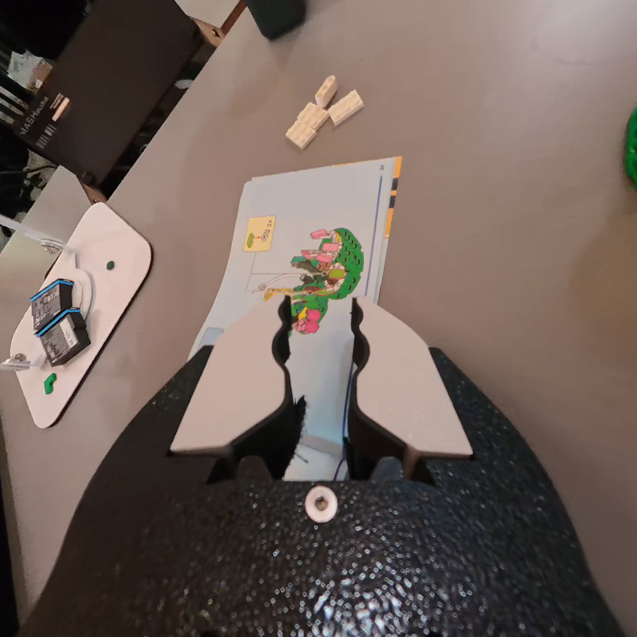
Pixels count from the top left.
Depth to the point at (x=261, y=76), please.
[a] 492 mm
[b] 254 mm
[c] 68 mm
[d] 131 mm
[b] 254 mm
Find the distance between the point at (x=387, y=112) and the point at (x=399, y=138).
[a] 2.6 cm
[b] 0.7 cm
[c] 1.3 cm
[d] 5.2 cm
[a] 2.6 cm
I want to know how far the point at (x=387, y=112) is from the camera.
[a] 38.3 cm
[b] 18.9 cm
[b] 18.9 cm
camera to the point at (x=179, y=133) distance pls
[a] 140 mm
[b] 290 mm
[b] 290 mm
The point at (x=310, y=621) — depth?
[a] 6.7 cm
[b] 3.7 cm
[b] 3.7 cm
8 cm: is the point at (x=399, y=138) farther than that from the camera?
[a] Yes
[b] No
[a] Yes
